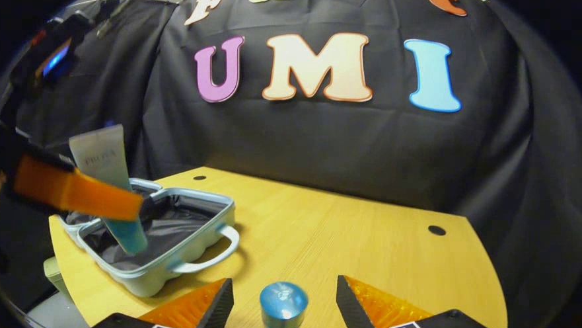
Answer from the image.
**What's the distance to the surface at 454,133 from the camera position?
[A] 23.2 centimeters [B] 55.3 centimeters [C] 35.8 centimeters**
B

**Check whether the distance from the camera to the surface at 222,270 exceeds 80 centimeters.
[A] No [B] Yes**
A

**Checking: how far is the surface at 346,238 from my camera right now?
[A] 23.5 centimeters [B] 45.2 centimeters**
B

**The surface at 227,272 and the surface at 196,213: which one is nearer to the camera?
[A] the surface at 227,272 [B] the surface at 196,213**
A

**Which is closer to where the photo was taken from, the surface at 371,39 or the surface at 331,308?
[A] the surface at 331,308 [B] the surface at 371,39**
A

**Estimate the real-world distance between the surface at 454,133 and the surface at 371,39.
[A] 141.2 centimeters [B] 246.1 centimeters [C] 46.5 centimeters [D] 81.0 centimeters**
C

